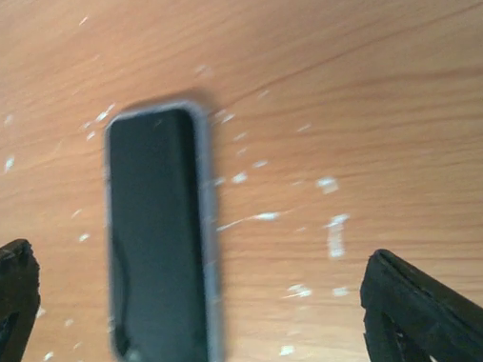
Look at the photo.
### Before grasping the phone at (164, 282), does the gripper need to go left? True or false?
True.

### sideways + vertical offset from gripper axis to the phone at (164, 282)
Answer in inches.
1 inch left, 4 inches down.

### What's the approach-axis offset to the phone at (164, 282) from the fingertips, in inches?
3 inches.

